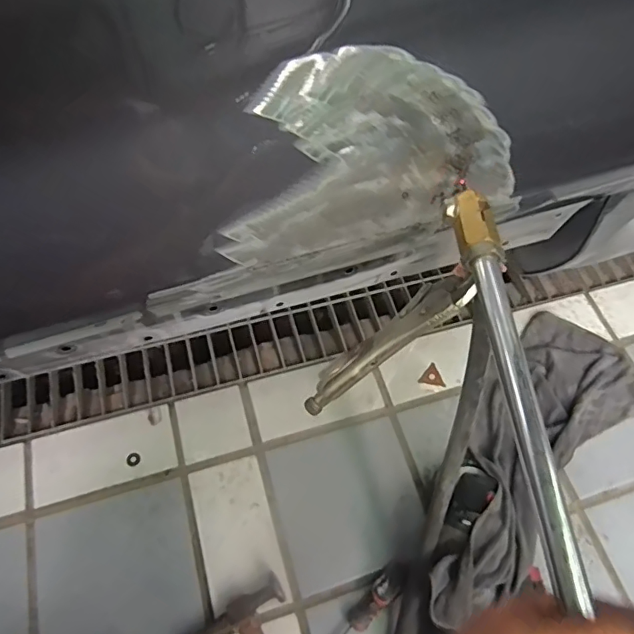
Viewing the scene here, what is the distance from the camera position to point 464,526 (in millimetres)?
615

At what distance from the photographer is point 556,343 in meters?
0.848

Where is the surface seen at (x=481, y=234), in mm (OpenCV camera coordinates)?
(98, -49, 299)

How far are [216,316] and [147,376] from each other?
41.3 centimetres

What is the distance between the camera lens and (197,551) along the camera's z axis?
67.3 centimetres

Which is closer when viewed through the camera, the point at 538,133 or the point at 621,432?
the point at 538,133

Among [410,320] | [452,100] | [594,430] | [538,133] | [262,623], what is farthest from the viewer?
[594,430]

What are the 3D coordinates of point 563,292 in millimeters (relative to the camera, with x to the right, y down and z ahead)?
(454, -45, 920)

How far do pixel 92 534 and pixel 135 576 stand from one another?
0.082 metres

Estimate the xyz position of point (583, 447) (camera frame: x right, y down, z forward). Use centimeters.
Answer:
(41.8, 20.5, 78.6)

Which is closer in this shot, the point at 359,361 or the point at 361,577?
the point at 359,361

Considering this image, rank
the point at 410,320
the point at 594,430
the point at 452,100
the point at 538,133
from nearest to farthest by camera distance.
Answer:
the point at 452,100 → the point at 538,133 → the point at 410,320 → the point at 594,430

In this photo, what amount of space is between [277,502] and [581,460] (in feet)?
1.559

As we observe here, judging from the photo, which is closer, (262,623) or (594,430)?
(262,623)

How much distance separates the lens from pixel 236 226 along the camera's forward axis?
0.995 ft

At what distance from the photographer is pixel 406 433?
0.762 meters

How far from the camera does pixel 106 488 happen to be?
70.3 centimetres

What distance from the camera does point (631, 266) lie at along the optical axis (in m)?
0.972

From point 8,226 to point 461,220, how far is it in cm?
56.9

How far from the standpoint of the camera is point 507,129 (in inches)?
12.43

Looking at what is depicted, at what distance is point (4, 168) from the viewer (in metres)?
0.567

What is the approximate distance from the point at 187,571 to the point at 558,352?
664 mm

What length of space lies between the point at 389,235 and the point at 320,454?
0.479 meters
